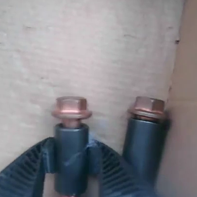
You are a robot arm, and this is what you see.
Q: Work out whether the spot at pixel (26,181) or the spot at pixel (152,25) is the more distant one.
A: the spot at pixel (152,25)
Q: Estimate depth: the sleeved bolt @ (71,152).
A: 4.4 inches
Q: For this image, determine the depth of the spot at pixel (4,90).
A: 5.8 inches
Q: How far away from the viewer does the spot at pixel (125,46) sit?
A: 5.7 inches
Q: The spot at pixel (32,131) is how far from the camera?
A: 5.7 inches
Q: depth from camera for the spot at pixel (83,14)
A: 5.7 inches
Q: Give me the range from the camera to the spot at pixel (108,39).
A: 5.7 inches
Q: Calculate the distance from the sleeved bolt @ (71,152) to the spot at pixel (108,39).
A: 3.0 inches
